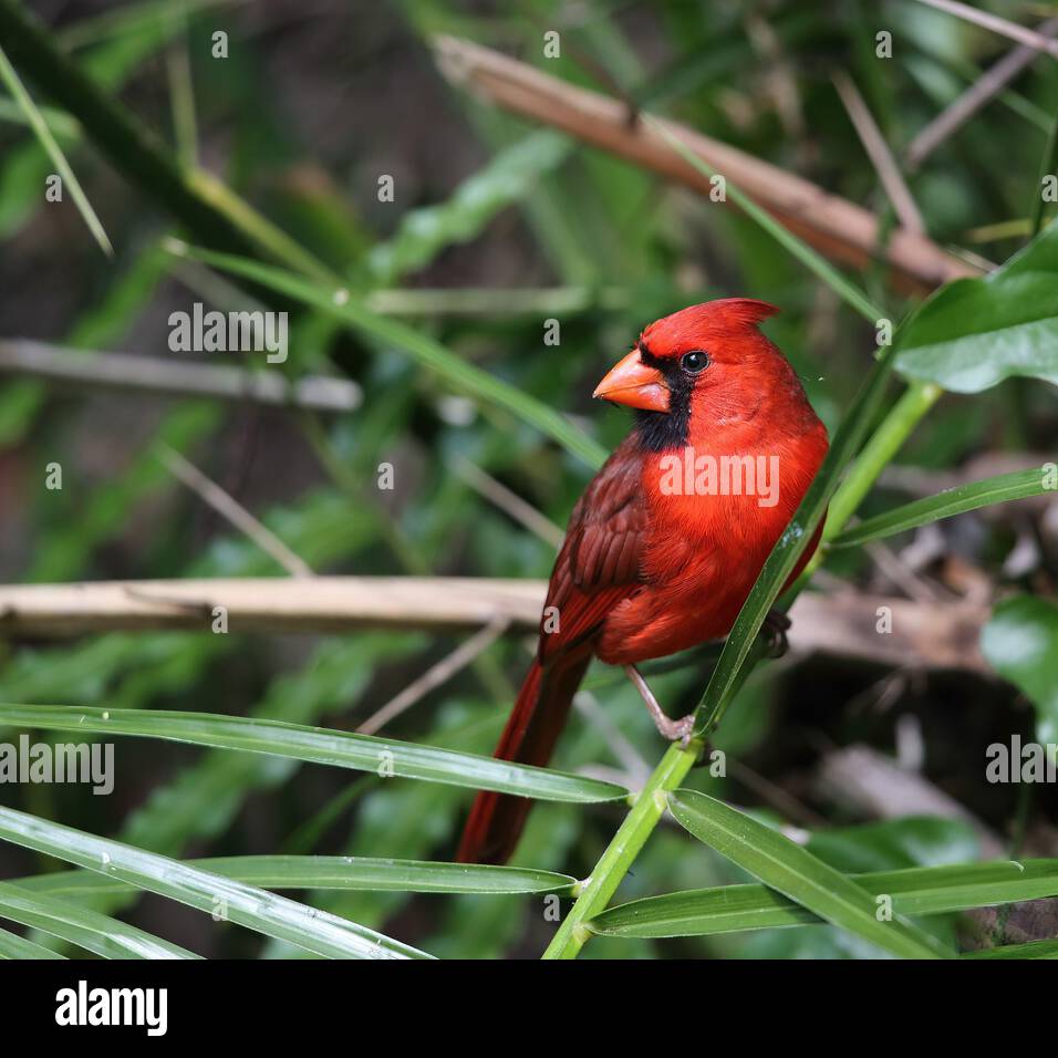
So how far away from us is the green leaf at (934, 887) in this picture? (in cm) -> 58.6cm
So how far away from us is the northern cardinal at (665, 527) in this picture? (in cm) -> 62.6cm
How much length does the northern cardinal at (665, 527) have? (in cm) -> 19.7cm
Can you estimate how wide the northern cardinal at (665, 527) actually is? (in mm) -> 71mm
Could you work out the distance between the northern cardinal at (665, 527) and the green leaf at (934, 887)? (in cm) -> 14.1cm
